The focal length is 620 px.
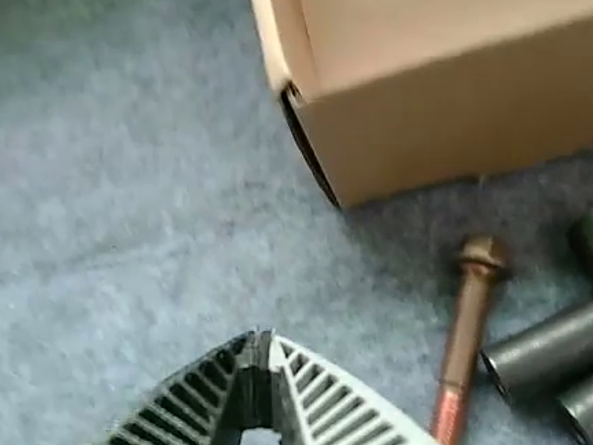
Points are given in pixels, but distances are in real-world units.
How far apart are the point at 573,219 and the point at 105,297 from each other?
0.152 metres

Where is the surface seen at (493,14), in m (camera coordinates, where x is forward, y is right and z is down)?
(0.212, 0.065, -0.069)

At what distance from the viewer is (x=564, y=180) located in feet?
0.622

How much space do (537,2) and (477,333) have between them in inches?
4.44

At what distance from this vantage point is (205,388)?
0.106 metres

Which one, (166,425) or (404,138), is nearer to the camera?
(166,425)

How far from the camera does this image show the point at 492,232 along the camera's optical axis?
189 mm

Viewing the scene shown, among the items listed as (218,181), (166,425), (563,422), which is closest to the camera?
(166,425)

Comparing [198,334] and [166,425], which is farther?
[198,334]

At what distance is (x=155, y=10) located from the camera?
26.7 cm

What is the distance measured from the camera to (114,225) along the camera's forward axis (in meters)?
0.225

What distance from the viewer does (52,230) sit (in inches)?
9.13

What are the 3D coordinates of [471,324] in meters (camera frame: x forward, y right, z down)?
(0.174, 0.049, 0.028)

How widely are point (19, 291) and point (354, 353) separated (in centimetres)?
12.5

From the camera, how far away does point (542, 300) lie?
0.583ft

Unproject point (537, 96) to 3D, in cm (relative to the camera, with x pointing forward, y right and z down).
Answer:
(16.8, 6.3, -3.3)

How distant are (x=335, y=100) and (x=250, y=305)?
7.4cm

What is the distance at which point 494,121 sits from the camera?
175mm

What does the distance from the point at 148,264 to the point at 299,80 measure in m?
0.089

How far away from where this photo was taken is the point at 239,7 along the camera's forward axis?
0.836 ft

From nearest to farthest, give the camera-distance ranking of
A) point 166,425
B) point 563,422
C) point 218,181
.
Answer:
1. point 166,425
2. point 563,422
3. point 218,181

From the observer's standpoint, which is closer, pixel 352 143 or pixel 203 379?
pixel 203 379

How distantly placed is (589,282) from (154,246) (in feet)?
0.453
